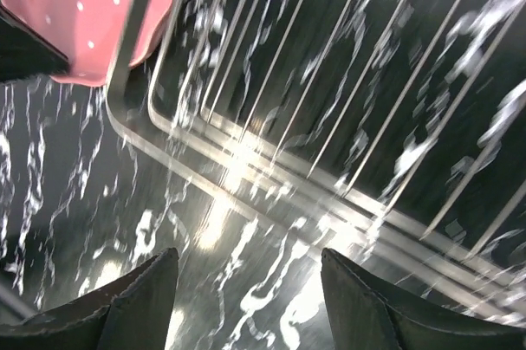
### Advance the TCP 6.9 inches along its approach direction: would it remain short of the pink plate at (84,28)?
yes

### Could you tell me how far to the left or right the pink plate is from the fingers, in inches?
left by 6 inches

